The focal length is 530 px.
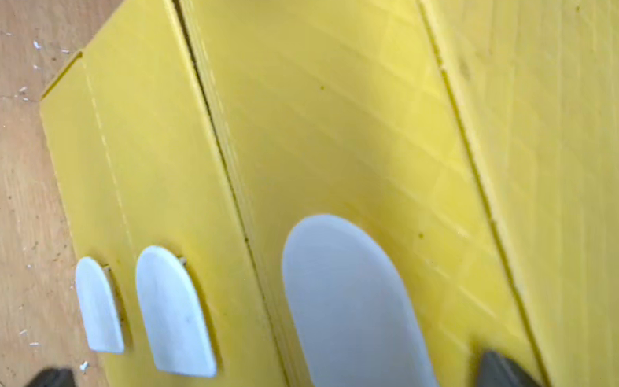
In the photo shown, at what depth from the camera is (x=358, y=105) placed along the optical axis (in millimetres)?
105

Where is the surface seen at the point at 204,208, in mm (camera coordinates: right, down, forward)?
(-30, 3, 152)

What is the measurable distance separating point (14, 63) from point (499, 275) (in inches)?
9.82

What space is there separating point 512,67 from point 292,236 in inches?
2.34

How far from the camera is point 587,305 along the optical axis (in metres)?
0.115

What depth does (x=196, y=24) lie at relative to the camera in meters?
0.133

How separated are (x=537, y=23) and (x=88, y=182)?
0.577 ft

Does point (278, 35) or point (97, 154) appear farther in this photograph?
point (97, 154)

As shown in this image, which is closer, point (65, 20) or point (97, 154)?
point (97, 154)

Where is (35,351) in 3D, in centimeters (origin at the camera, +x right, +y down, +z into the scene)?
(-12.6, 6.5, 24.7)

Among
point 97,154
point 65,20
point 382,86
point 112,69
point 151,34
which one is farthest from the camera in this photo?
point 65,20

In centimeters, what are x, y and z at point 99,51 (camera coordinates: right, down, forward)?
(-7.5, -4.8, 17.8)

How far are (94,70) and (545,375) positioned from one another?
0.530ft

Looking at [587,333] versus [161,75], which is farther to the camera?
[161,75]

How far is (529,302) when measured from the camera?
99 mm

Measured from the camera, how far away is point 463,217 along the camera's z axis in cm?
9.8

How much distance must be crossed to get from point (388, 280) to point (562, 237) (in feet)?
0.117

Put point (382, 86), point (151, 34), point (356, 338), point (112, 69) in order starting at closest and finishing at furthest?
point (382, 86), point (356, 338), point (151, 34), point (112, 69)

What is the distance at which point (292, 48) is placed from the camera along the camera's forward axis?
0.369 feet

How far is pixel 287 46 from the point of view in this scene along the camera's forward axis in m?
0.113

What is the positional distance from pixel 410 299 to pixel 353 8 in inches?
2.11

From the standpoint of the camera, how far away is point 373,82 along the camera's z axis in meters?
0.102

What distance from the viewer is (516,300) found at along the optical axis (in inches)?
3.82
